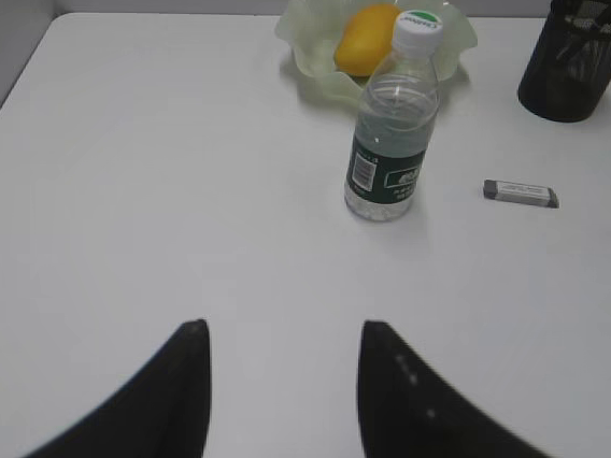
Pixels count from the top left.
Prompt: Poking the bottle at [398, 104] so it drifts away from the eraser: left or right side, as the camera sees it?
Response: Right

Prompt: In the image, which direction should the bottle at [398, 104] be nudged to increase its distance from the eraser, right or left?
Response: Left

